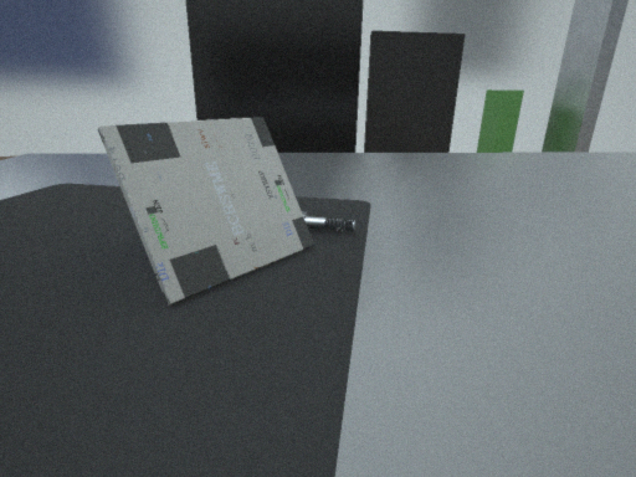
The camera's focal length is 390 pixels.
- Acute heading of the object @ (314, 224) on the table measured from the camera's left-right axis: 11°
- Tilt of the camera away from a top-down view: 69°
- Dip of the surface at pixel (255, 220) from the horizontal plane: 59°
